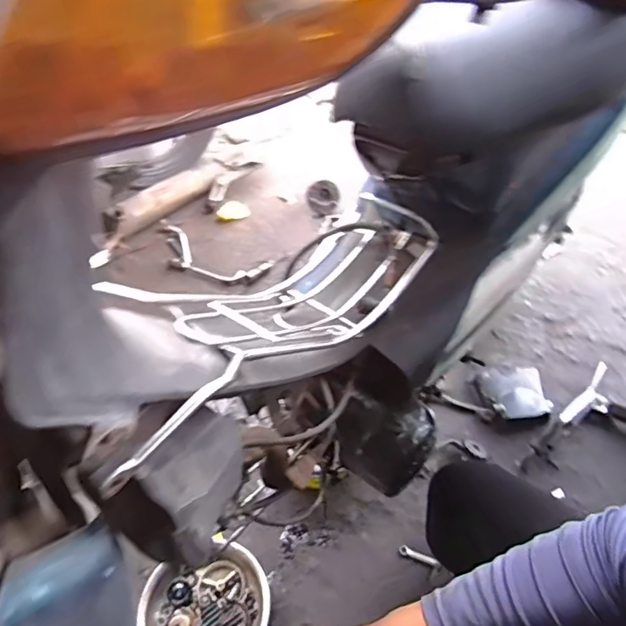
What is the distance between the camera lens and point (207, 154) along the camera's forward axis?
169.0 centimetres

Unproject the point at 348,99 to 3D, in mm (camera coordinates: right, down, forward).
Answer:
(35, -211, 500)

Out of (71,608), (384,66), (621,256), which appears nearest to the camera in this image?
(71,608)

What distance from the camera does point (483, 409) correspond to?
3.534 ft

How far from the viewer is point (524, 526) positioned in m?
0.688

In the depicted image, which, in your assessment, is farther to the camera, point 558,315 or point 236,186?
point 236,186

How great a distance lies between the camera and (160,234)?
5.070 ft

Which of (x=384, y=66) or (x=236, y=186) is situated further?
(x=236, y=186)

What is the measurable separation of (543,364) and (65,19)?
125.6 centimetres

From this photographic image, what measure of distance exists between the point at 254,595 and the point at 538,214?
29.55 inches

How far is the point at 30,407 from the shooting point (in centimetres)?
23.1

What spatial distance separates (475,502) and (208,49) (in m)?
0.718

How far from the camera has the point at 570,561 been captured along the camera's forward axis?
40.4 centimetres

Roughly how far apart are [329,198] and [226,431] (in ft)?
4.222

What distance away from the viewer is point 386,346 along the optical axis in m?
0.605

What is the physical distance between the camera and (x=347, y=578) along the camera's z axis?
0.876 meters

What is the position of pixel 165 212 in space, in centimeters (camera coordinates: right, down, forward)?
(-45.7, -31.2, 155.5)

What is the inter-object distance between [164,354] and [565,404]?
1.010 meters

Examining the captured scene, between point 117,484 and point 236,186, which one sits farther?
point 236,186

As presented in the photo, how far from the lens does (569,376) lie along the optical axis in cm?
115.9

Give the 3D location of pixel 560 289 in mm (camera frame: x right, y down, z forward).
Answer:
(675, -65, 1375)

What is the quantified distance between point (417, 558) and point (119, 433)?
75.8cm

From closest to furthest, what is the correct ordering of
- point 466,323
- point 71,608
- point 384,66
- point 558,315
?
1. point 71,608
2. point 384,66
3. point 466,323
4. point 558,315
